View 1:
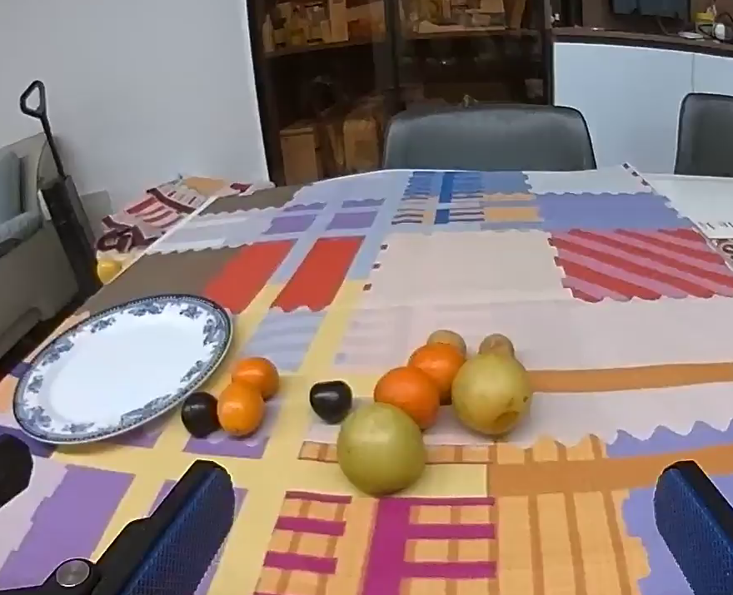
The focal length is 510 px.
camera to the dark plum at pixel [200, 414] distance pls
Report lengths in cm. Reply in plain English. Seen from the camera, the dark plum at pixel [200, 414] lies at a depth of 32.8 cm.
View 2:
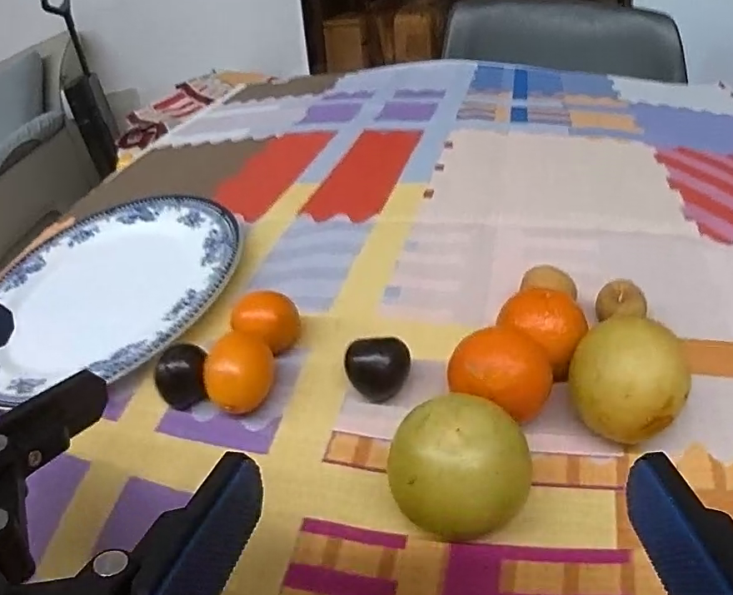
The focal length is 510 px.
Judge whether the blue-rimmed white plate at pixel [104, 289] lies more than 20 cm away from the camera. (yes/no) Yes.
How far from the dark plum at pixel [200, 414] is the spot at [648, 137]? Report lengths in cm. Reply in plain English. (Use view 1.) The segment joining the spot at [648, 137] and the dark plum at pixel [200, 414] has a length of 129.3 cm.
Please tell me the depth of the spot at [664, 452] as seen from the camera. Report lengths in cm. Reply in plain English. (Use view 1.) The spot at [664, 452] lies at roughly 25.7 cm from the camera.
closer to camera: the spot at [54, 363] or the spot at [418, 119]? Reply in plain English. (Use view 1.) For the spot at [54, 363] versus the spot at [418, 119], closer to the camera is the spot at [54, 363].
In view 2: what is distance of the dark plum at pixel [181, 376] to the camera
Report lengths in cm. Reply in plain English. In camera coordinates, the dark plum at pixel [181, 376] has a depth of 22.2 cm.
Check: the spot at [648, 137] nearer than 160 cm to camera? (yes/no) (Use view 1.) Yes.
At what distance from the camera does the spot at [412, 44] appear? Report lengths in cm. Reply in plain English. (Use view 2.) Looking through the camera, the spot at [412, 44] is about 131.3 cm away.
